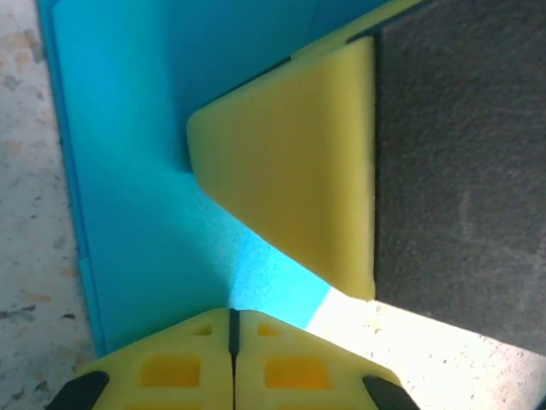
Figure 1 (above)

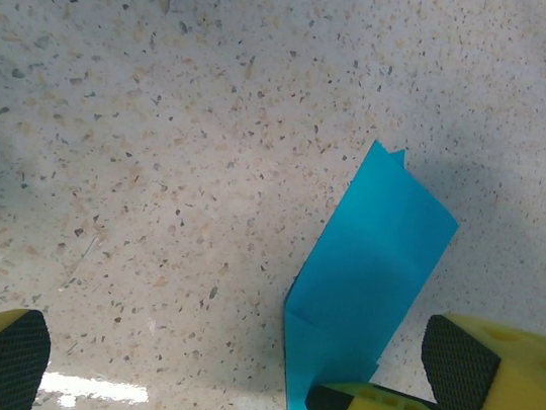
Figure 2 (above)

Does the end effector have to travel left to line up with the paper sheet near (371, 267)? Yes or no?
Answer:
no
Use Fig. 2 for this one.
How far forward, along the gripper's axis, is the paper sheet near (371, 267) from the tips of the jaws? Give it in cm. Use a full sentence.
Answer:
The gripper's remaining advance to be level with the paper sheet near (371, 267) is 11.6 cm.
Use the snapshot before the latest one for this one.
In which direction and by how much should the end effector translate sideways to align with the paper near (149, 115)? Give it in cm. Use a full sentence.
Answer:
To be in line with the paper near (149, 115), the fingertips should slide 1.6 cm to the left.
